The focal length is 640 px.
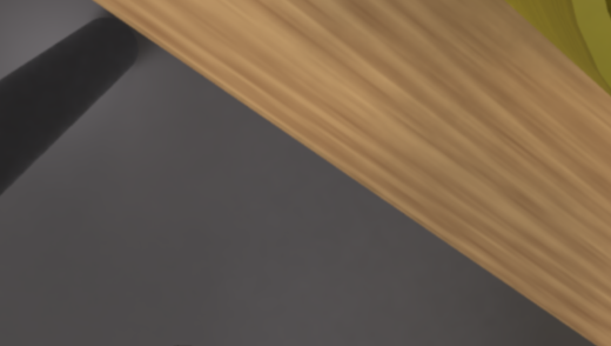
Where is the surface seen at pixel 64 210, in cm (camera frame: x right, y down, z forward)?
(-41.3, 6.2, 113.2)

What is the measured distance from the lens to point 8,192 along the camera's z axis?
1.122m

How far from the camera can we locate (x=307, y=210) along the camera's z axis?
1.105 metres

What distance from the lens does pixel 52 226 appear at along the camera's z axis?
114.8 cm

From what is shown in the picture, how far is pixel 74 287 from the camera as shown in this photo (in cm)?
120.5

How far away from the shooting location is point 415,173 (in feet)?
0.580

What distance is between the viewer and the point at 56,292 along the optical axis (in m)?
1.212

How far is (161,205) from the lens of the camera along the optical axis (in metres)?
1.117

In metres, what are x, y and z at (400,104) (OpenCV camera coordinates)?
(0.025, -0.018, 0.168)

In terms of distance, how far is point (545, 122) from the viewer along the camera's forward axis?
0.168 meters

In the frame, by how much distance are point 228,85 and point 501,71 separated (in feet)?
0.234

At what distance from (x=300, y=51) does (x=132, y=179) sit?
0.979m

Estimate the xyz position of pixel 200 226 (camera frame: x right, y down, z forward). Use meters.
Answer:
(-0.181, 0.092, 1.132)

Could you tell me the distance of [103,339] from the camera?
125.7 cm
